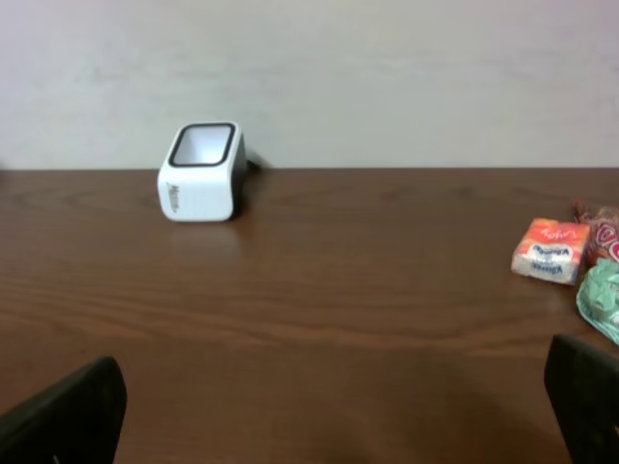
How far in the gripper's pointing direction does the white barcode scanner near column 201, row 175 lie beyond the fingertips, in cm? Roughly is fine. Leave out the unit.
39
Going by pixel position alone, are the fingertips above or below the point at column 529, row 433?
above
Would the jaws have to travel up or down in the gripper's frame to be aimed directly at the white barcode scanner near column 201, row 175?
down
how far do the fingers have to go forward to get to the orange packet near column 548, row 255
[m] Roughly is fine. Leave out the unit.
0.25
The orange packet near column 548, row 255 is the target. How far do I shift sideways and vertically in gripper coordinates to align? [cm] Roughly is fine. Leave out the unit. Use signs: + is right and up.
(20, -10)
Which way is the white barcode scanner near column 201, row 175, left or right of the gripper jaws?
left
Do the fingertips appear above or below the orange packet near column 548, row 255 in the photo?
below
